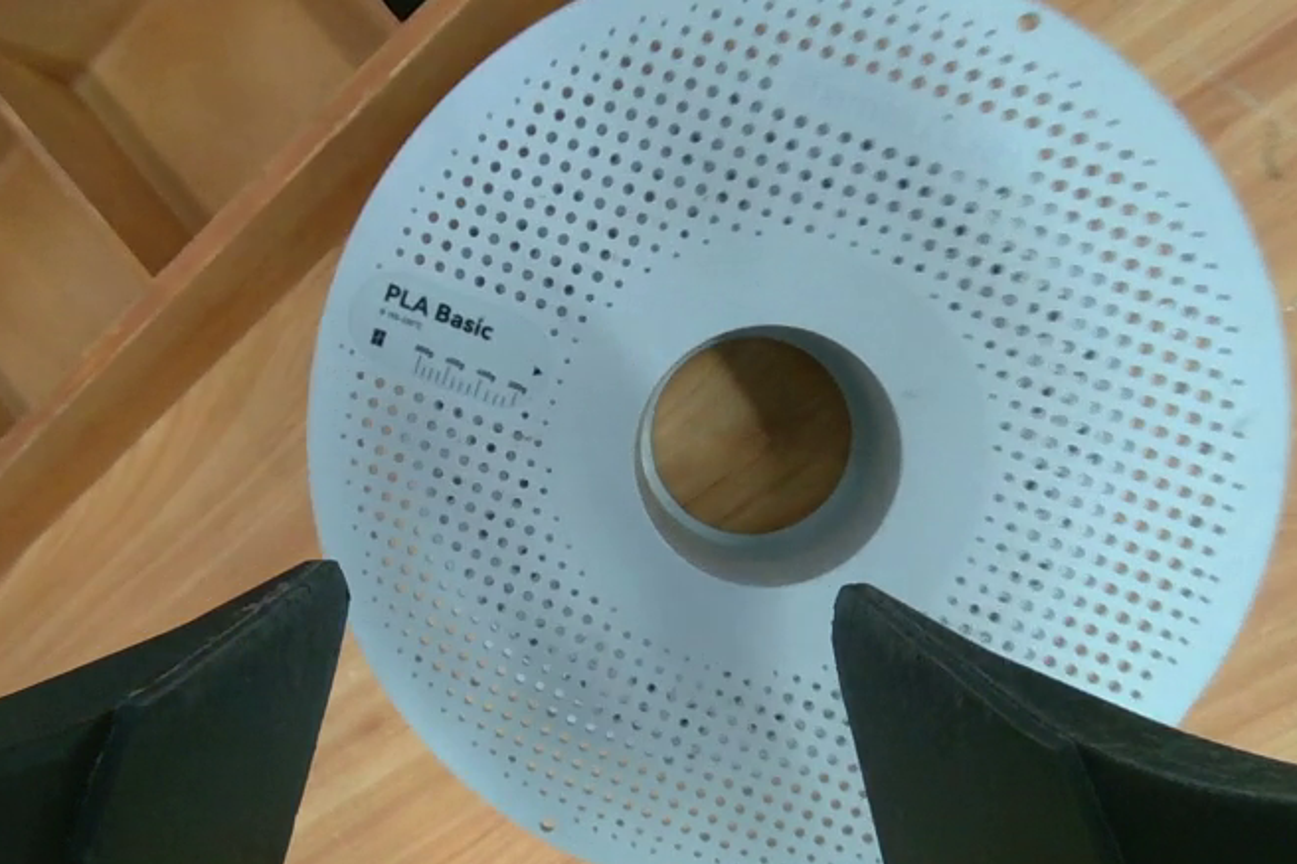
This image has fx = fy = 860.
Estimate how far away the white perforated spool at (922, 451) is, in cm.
17.3
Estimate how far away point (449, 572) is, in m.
0.187
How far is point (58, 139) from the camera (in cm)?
21.5
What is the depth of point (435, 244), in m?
0.178
